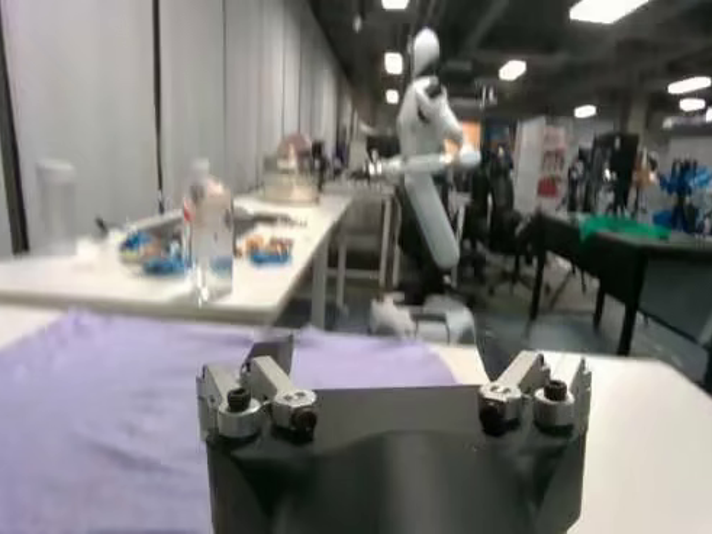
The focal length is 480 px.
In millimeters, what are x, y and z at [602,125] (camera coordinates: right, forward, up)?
(2002, 3742, 1149)

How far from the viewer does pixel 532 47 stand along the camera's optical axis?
11.805 ft

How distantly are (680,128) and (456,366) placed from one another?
415.1 cm

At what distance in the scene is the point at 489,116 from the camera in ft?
12.662

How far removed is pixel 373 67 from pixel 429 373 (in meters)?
3.791

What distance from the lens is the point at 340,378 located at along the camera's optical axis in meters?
0.407

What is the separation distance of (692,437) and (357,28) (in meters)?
3.864

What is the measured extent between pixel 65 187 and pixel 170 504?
0.699 m

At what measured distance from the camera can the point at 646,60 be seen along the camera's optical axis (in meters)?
3.516

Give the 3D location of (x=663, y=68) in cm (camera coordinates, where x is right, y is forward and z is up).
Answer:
(238.0, 352.1, 153.5)

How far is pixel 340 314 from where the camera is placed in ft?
7.056

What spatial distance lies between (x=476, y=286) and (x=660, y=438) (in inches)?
91.63

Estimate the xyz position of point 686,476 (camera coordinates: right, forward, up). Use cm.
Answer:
(24.2, 32.8, -15.3)

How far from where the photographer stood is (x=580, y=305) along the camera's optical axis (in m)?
2.540

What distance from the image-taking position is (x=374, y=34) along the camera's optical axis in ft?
12.170

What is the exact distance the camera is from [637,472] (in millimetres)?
330

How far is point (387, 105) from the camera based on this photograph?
12.719 ft

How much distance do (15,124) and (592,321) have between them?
2.373 metres
